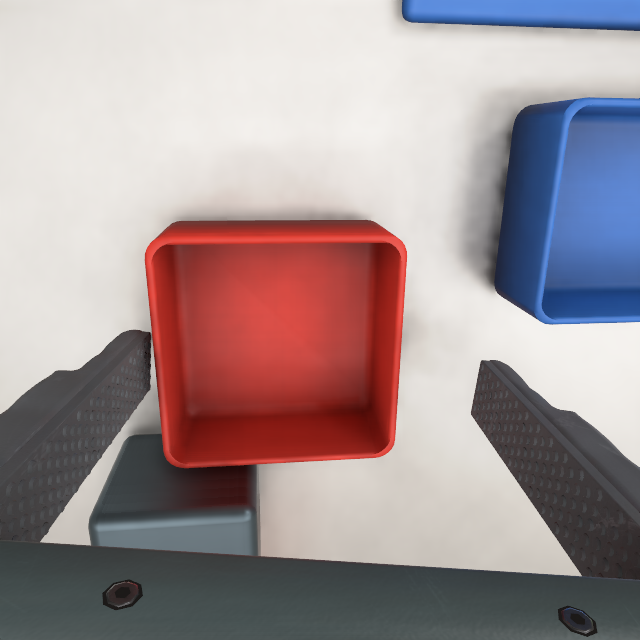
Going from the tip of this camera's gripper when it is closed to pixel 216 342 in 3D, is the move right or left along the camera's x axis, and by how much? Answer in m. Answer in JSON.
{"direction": "left", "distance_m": 0.043}

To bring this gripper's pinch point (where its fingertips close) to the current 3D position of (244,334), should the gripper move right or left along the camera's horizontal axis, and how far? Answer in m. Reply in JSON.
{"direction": "left", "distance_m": 0.031}

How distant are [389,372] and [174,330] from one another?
0.088m

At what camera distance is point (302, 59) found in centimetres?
19.6

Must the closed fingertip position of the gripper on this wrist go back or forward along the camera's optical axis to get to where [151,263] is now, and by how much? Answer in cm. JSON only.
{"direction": "back", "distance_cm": 3.2}

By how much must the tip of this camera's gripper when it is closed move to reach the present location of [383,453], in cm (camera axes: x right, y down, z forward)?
(2.7, 3.2, 0.2)

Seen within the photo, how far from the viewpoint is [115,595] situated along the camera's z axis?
2.54 inches

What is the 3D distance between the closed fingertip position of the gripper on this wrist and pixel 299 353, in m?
0.026

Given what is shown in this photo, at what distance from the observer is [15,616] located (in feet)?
0.199

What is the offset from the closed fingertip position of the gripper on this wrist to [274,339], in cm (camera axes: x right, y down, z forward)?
(-1.8, -1.3, 2.0)

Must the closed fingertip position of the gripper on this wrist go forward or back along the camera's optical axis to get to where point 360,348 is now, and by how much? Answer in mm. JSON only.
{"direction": "forward", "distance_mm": 26}

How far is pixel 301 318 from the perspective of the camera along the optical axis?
0.226 meters

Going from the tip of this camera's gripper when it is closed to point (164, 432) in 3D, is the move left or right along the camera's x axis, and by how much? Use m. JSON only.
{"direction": "left", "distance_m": 0.056}

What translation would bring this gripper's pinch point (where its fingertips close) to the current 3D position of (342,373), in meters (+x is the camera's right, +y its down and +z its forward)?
(0.012, 0.003, 0.029)

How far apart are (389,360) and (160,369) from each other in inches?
3.36

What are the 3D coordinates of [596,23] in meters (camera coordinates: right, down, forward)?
(0.104, -0.112, 0.197)

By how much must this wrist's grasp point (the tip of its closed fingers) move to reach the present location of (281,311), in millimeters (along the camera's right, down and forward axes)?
(-15, -25, 17)

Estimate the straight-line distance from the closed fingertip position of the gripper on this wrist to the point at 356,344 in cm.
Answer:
3.3

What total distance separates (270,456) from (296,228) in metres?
0.089

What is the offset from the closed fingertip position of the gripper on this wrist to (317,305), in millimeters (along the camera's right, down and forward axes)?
(1, -28, 18)
